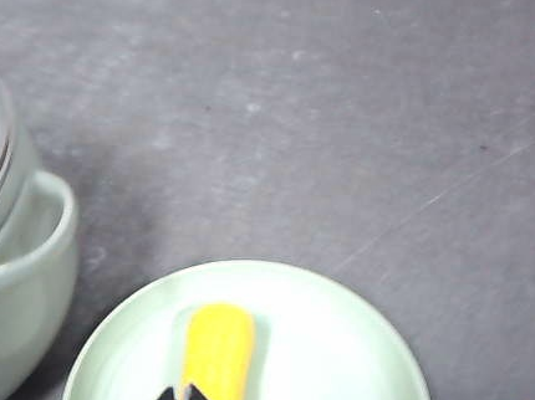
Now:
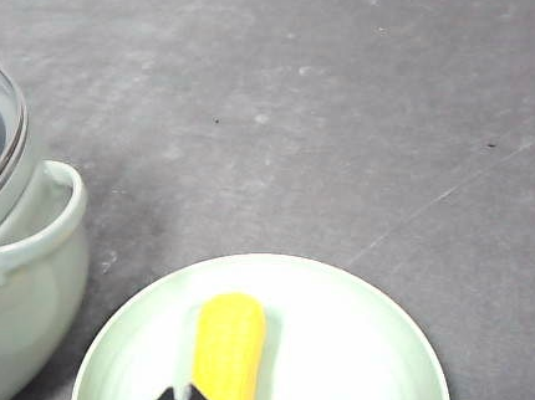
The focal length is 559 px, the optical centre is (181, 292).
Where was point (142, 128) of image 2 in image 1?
[131, 112]
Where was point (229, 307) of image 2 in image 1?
[220, 318]
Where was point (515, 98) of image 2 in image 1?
[509, 97]
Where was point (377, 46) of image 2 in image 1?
[373, 32]
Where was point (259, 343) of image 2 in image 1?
[248, 354]
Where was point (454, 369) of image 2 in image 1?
[437, 382]
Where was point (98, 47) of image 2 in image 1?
[85, 18]
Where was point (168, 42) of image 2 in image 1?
[158, 16]
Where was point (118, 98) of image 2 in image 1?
[106, 77]
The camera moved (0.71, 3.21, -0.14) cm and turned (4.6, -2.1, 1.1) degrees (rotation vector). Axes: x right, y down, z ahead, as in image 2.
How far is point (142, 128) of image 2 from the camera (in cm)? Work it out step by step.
Match in image 1: (131, 112)
Lens distortion: small
With the camera's turn undone = (131, 112) rotated by (-4.6, 2.1, -1.1) degrees = (150, 162)
Shift in y = 162 − 128 = 34 px
Pixels from centre = 162 − 292 = -130 px
Depth = (focal length × move down − pixels from centre × move ahead) / shift = (559 × 3.21 − (-130) × (-0.14)) / 34 = (1794.39 − 18.2) / 34 = 1776.19 / 34 = 52.2 cm
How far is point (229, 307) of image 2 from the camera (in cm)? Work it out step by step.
Match in image 1: (220, 318)
Lens distortion: small
With the camera's turn undone = (220, 318) rotated by (-4.6, 2.1, -1.1) degrees = (242, 362)
Shift in y = 362 − 307 = 55 px
Pixels from centre = 362 − 292 = 70 px
Depth = (focal length × move down − pixels from centre × move ahead) / shift = (559 × 3.21 − 70 × (-0.14)) / 55 = (1794.39 − (-9.8)) / 55 = 1804.19 / 55 = 32.8 cm
